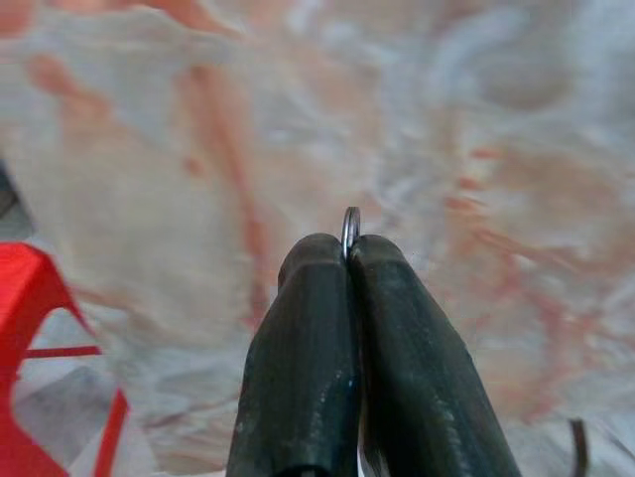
Estimate depth: the spot at (592, 334). A rough figure will do.
Answer:
It's 451 millimetres away.
Estimate depth: the spot at (195, 264). A rough figure will do.
Answer:
It's 284 millimetres away.
Estimate depth: the spot at (67, 51). A rough figure will do.
Answer:
It's 187 millimetres away.
